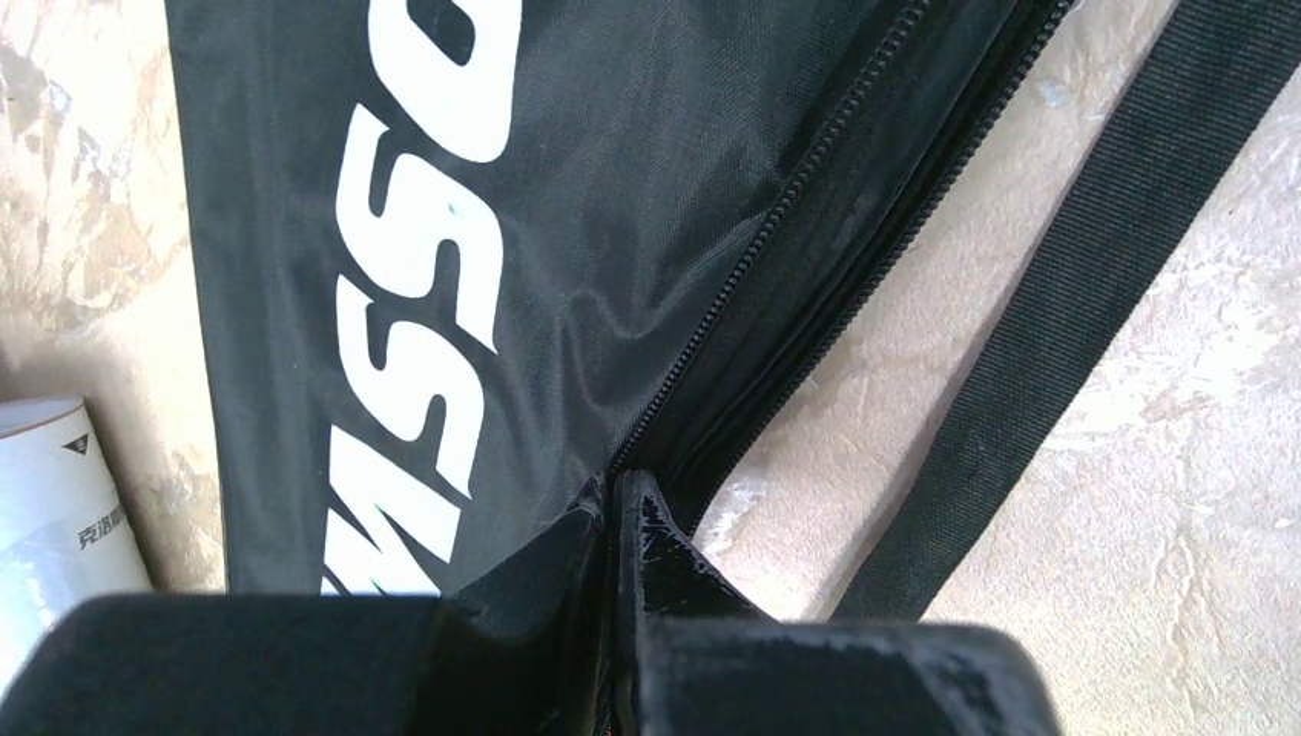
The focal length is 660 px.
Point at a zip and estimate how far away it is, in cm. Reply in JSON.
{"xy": [1031, 34], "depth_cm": 10.7}
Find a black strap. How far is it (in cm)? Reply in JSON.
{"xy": [1226, 52], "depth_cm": 10.1}
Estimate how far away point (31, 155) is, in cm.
20.1
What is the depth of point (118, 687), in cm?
3.1
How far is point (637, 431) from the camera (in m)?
0.147
